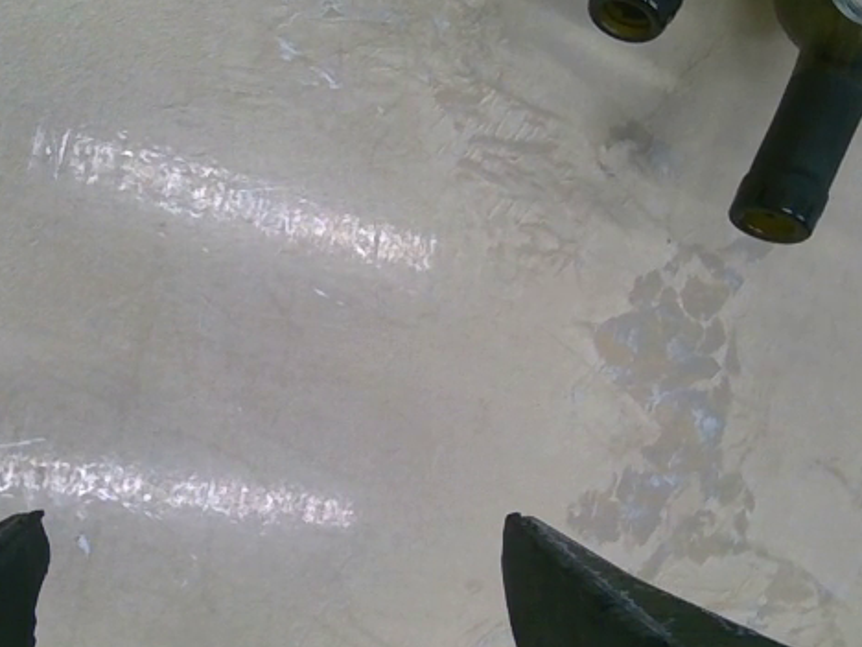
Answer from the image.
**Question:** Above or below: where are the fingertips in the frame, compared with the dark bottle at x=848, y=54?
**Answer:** below

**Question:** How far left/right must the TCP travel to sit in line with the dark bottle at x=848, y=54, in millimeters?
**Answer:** 204 millimeters right

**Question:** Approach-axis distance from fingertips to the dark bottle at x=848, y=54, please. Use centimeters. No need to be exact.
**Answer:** 20 centimeters

